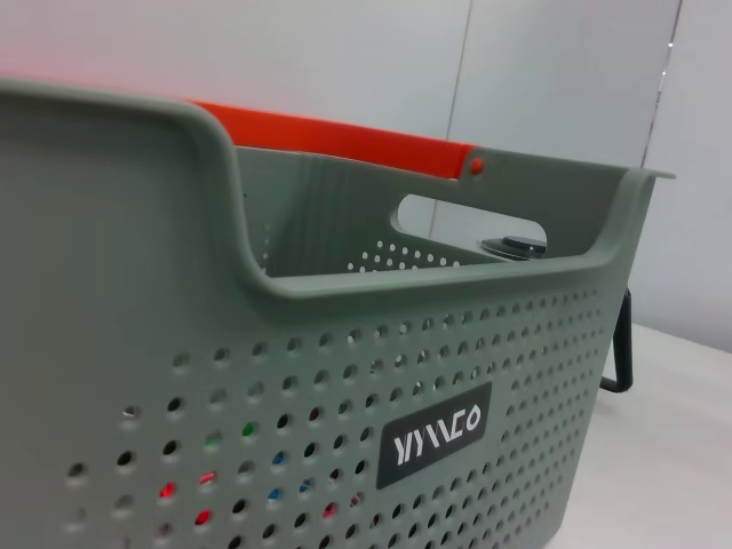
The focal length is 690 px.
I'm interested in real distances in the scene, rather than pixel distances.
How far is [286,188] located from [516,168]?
6.18 inches

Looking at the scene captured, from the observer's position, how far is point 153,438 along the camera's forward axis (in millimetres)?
150

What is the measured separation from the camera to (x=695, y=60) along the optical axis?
0.861 meters

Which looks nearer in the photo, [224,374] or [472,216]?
[224,374]

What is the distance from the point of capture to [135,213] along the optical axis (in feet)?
0.433

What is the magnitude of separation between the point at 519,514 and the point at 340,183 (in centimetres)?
26.0

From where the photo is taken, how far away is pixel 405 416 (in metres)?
0.210

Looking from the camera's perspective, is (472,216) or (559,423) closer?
(559,423)

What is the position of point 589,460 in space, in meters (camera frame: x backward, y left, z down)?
(-0.475, -0.156, 0.123)

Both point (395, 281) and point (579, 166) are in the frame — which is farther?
point (579, 166)

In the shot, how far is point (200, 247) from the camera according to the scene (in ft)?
0.469

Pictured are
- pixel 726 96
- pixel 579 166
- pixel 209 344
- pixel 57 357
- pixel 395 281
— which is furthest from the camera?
pixel 726 96

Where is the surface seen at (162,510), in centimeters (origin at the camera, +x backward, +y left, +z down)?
(-15.7, 4.4, 5.2)

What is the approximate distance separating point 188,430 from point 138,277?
0.039 meters

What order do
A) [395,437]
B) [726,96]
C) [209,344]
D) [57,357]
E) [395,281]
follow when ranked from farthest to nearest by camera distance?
[726,96], [395,437], [395,281], [209,344], [57,357]

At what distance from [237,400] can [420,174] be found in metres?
0.309

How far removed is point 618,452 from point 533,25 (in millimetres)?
404

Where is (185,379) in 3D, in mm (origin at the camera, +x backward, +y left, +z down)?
(-152, 37, 22)

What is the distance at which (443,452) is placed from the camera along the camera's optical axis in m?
0.231

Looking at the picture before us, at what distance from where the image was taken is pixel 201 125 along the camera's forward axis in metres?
0.130

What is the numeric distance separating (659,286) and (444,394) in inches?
30.42

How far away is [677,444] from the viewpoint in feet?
1.720

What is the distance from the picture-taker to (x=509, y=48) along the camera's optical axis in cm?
65.2
